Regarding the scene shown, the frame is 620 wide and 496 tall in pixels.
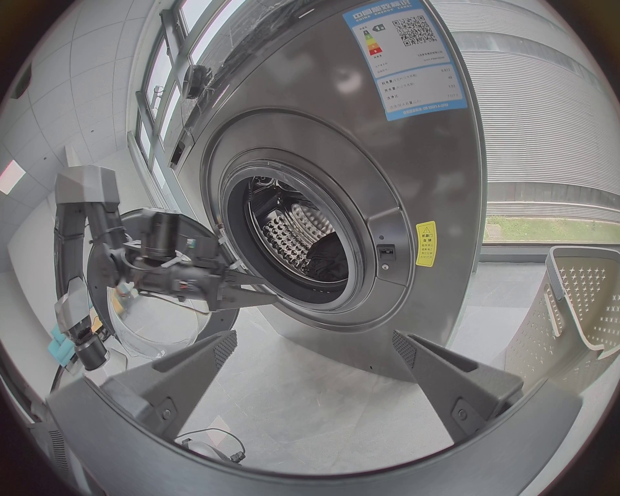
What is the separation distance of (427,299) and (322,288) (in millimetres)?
249

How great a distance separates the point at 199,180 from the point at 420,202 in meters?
0.402

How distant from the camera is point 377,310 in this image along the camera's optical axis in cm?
25.5

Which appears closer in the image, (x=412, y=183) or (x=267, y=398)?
(x=412, y=183)

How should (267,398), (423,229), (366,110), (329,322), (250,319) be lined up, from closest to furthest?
(366,110) → (423,229) → (329,322) → (267,398) → (250,319)

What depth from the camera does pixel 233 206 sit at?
330mm

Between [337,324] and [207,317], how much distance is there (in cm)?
34.4

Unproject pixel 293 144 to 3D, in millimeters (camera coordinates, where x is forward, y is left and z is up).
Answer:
(172, 18, 117)

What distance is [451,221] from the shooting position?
125 millimetres

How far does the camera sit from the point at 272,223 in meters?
0.575

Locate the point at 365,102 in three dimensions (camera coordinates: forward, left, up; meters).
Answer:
(0.108, -0.046, 0.120)

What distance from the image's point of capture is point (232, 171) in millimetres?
249

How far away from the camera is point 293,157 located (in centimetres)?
18.5

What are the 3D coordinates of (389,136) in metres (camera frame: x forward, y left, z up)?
(0.116, -0.067, 0.093)

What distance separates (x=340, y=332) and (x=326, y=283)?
4.77 inches

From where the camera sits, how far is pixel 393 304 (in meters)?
0.227

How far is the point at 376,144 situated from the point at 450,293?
185mm

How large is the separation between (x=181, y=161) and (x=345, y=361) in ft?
2.370

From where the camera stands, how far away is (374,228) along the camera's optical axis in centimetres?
18.3

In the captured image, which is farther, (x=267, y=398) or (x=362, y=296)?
(x=267, y=398)

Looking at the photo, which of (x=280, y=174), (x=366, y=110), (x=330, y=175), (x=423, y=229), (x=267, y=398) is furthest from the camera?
(x=267, y=398)

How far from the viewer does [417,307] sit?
0.202 meters
